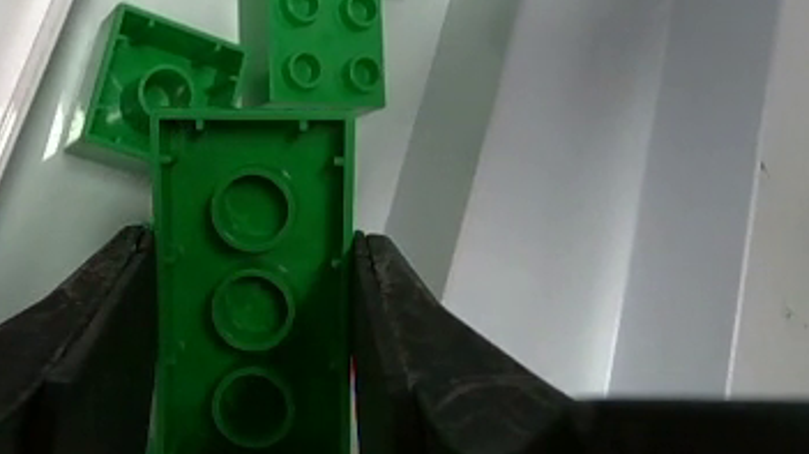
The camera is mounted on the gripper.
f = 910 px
**Report the depth value at the green brick at (x=252, y=256). (Unit: inches) Number only.**
5.7

